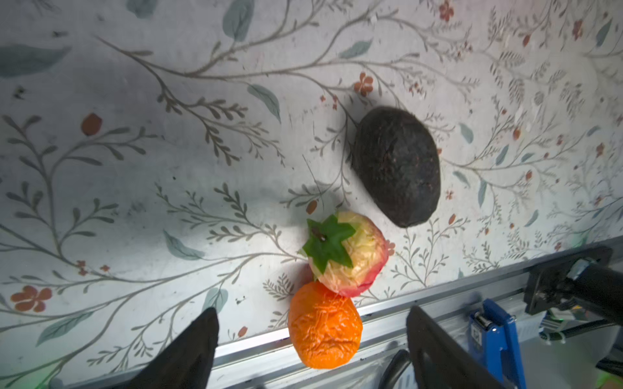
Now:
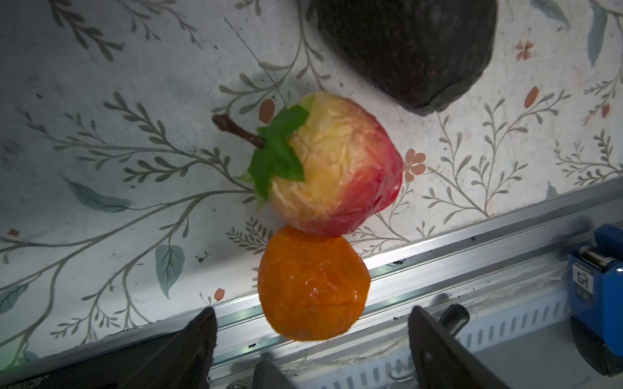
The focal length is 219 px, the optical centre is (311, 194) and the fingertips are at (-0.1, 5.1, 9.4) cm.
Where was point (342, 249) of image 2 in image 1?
[349, 304]
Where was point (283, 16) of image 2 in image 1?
[333, 159]
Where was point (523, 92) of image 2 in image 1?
[448, 216]
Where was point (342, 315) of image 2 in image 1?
[347, 348]
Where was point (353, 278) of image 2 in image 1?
[355, 324]
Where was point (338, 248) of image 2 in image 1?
[347, 304]
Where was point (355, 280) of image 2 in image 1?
[356, 326]
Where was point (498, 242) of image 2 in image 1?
[430, 305]
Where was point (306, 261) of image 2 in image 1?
[330, 310]
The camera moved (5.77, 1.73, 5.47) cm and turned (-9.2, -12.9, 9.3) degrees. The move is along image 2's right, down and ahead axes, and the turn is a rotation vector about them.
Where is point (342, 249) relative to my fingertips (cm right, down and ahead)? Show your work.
Match in image 1: (349, 304)
Lens distortion: small
Without the rotation = (349, 304) rotated by (9.2, 12.9, -9.3) degrees = (414, 258)
Parallax in x = 414 − 342 = 72 px
Pixels from centre = 414 − 311 = 103 px
Depth = (focal length × move right − pixels from centre × move ahead) / parallax = (219 × 5.77 − 103 × 5.47) / 72 = (1263.63 − 563.41) / 72 = 700.22 / 72 = 9.7 cm
Right of the camera = (x − centre x) × depth / focal length = (342 − 311) × 9.7 / 219 = 1.4 cm
Down from the camera = (y − centre y) × depth / focal length = (249 − 194) × 9.7 / 219 = 2.4 cm
Offset = (right, down, depth) − fingertips = (1.4, 2.4, 9.7) − (-0.1, 5.1, 9.4) = (1.5, -2.7, 0.3) cm
Between the fingers? no
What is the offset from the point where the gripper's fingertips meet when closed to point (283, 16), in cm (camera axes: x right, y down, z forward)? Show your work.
Match in image 1: (333, 159)
Lens distortion: small
Without the rotation = (333, 159) rotated by (9.2, 12.9, -9.3) degrees = (377, 111)
Parallax in y = 111 − 16 = 95 px
Pixels from centre = 111 − 194 = -83 px
Depth = (focal length × move down − pixels from centre × move ahead) / parallax = (219 × 1.73 − (-83) × 5.47) / 95 = (378.87 − (-454.01)) / 95 = 832.88 / 95 = 8.8 cm
Right of the camera ≈ -1.1 cm
Down from the camera ≈ -6.7 cm
Offset = (right, down, depth) − fingertips = (-1.1, -6.7, 8.8) − (-0.1, 5.1, 9.4) = (-1.0, -11.8, -0.6) cm
Between the fingers? no
